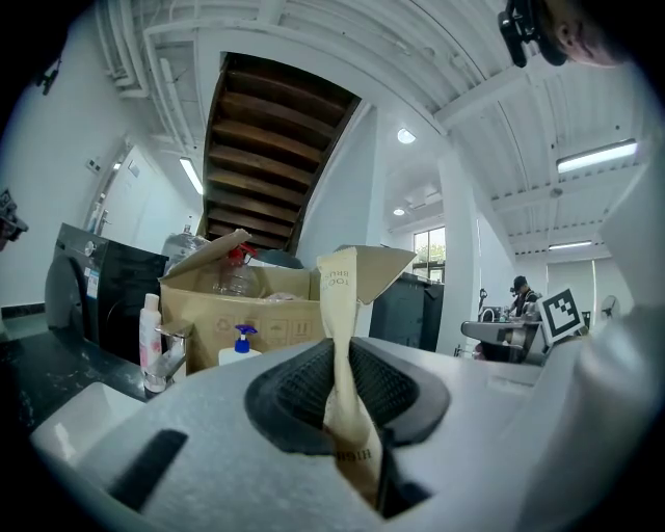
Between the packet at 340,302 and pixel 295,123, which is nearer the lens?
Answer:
Closer: the packet at 340,302
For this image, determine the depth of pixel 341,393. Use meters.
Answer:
Maybe 0.094 meters.
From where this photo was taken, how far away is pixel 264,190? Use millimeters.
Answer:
It's 1601 millimeters away.
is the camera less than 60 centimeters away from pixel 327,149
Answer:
No
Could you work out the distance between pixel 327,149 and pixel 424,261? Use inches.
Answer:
Looks like 240.5 inches.
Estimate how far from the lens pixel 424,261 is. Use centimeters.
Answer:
It's 606.7 centimeters away.
